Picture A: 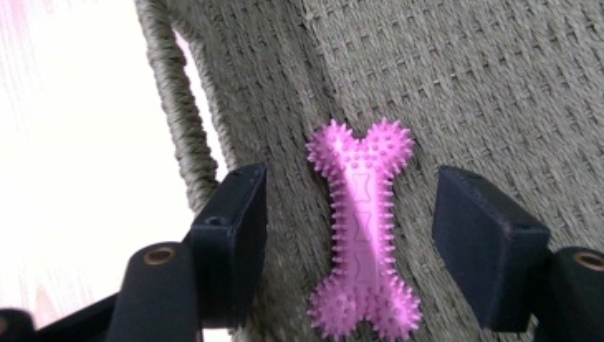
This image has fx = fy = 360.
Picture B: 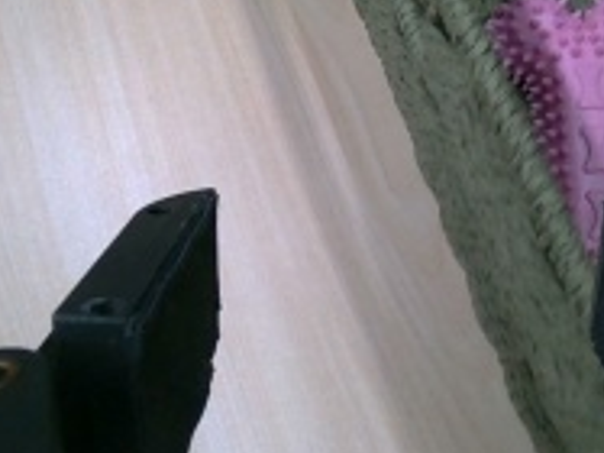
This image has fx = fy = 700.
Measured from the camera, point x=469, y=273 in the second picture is 0.236 metres away.
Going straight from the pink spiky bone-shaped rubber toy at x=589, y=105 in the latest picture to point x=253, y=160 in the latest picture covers 0.119 metres.
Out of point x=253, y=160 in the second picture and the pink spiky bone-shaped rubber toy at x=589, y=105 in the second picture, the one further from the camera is point x=253, y=160 in the second picture.
